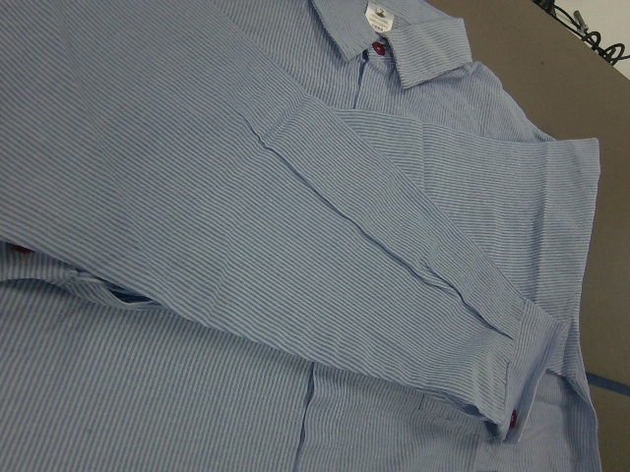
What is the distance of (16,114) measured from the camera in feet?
0.755

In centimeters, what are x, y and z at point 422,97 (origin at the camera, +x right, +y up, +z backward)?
(9.1, 11.9, -38.7)

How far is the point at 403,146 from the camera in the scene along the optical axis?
0.360 meters

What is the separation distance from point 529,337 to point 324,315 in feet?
0.609

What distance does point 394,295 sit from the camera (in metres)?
0.323

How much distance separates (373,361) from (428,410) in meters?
0.060

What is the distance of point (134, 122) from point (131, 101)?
13mm

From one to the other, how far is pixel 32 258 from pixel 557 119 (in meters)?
0.495

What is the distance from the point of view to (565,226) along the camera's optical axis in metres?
0.413

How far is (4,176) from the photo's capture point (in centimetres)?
21.9

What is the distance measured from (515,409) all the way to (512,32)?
377mm

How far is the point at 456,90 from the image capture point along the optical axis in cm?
41.7

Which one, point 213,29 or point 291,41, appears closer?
point 213,29

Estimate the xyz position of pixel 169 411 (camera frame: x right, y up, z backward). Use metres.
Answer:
(-0.075, -0.090, -0.237)

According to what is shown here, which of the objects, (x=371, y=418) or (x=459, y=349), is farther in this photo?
(x=459, y=349)

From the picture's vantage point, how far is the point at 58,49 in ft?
0.819

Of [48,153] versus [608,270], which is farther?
[608,270]

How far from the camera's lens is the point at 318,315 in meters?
0.286

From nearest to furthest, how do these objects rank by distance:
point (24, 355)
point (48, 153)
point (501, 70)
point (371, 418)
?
point (24, 355) → point (48, 153) → point (371, 418) → point (501, 70)

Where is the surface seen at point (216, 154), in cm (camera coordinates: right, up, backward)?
(-6.1, 5.2, -28.1)

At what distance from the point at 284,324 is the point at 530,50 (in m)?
0.417

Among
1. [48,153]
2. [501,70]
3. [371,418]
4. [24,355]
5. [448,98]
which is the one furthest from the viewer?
[501,70]

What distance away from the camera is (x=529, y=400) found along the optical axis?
344 mm
